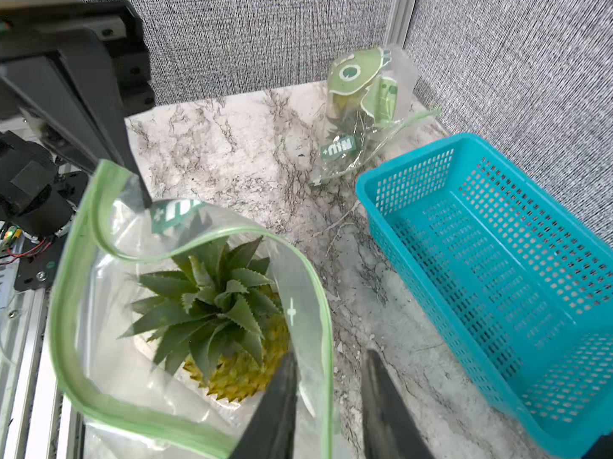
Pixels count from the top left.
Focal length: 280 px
With a dark bar growing down from the image's top, would the green zip strip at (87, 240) stay uncovered longer than the pineapple?
A: no B: yes
Answer:
A
Pushing the green zip strip rightward: does that bring it nearer the image centre?
A: no B: yes
Answer:
B
Which half of the photo could you skip when looking for the pineapple, left or right?
A: right B: left
Answer:
A
If the arm slides the pineapple to the right in the image, does that move it away from or toward the green zip strip?
A: toward B: away from
Answer:
B
Suppose the picture is drawn on a screen starting at its top row. Which shows up first, the pineapple or the green zip strip?
A: the green zip strip B: the pineapple
Answer:
A
